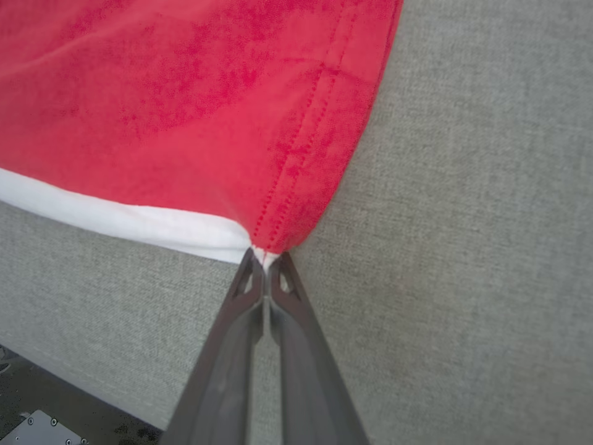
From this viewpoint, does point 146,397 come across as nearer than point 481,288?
No

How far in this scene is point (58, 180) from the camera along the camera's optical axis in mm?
113

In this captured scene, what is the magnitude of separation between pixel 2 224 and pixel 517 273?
201 millimetres

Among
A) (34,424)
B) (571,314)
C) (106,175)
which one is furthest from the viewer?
(34,424)

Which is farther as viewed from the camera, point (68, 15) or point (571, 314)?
point (68, 15)

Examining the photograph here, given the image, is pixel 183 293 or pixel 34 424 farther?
pixel 34 424

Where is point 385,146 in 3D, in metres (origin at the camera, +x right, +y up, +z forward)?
(0.028, 0.024, 0.098)

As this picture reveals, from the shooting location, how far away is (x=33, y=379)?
0.325 meters

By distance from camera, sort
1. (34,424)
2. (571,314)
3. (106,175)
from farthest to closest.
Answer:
1. (34,424)
2. (106,175)
3. (571,314)

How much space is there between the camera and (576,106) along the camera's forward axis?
93 mm

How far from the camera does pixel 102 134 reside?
110 mm

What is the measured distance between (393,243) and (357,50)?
0.207ft

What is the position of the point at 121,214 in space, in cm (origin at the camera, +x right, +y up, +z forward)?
(-6.6, 0.3, 11.0)

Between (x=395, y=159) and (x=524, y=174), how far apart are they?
1.46 inches

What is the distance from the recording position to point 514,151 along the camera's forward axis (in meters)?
0.093

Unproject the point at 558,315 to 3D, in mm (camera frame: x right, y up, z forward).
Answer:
(74, -26, 89)

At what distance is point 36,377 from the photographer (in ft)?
1.067

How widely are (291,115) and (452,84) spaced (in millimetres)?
51

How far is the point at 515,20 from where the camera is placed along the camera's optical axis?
99mm

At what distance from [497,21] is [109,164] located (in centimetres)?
14.3

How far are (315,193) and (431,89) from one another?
0.161 feet

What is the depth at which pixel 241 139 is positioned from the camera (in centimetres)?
10.1

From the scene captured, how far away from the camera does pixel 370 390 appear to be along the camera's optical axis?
0.097m
